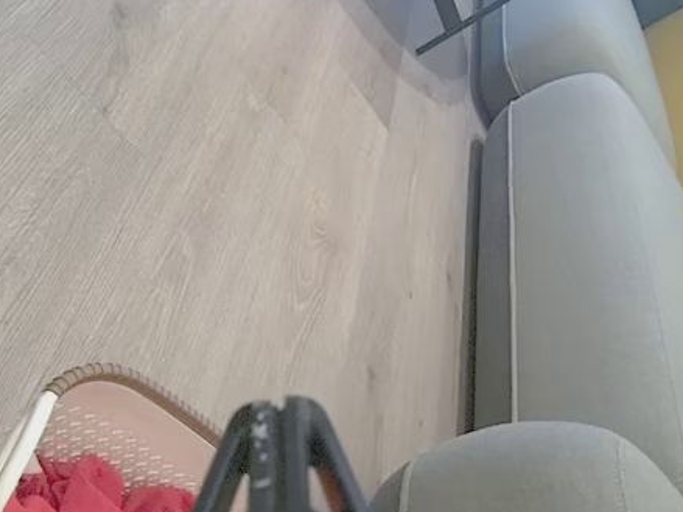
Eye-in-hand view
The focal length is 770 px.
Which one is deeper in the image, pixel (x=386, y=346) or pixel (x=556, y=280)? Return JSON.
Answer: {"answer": "pixel (x=556, y=280)"}
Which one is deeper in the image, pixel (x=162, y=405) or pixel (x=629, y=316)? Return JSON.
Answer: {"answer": "pixel (x=629, y=316)"}
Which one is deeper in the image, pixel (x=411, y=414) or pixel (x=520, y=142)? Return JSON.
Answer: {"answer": "pixel (x=520, y=142)"}
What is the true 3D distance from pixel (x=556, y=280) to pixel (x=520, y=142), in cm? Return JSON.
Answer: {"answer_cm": 49.1}
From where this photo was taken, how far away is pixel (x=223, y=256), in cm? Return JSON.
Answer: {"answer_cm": 88.8}
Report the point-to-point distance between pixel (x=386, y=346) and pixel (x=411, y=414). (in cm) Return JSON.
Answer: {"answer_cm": 10.7}
